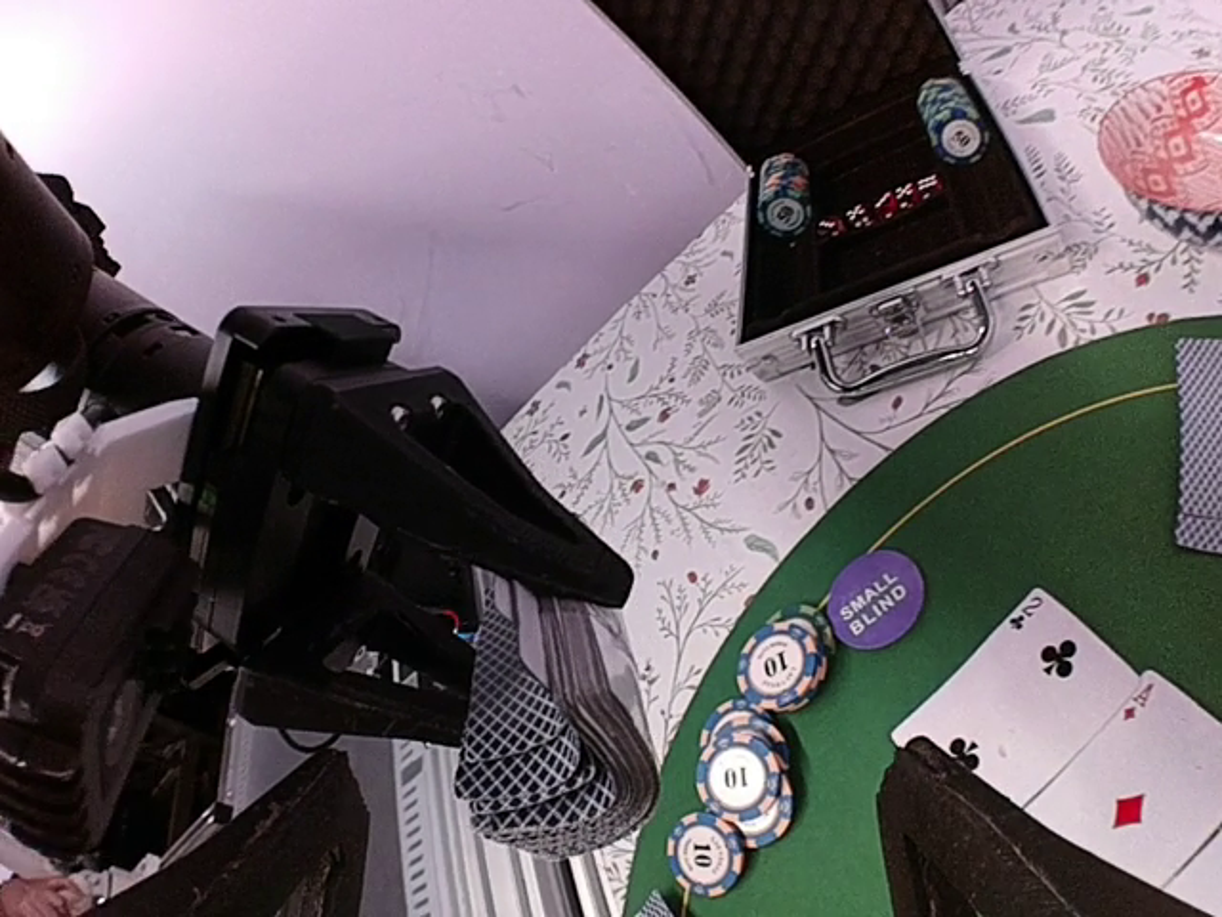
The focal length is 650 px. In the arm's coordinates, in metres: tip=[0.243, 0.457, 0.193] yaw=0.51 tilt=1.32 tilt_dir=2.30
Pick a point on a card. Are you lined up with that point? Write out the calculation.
Card: at (1041, 686)
Going straight down, the gripper lands at: (941, 855)
Error right in the image ≈ 0.054 m
Error up in the image ≈ 0.048 m
Image right, in the arm's axes = (cos(yaw), sin(yaw)) = (cos(0.51), sin(0.51)) = (0.873, 0.488)
Image up, in the arm's axes = (-sin(yaw), cos(yaw)) = (-0.488, 0.873)
Move = error right × image right + error up × image up = 0.054 × (0.873, 0.488) + 0.048 × (-0.488, 0.873) = (0.024, 0.068) m
Target = tip + move = (0.243, 0.457) + (0.024, 0.068) = (0.267, 0.525) m
Distance to move = √(0.024² + 0.068²) = 0.072 m
Lined up (within 0.02 m)? 0.072 ≥ 0.02, so no
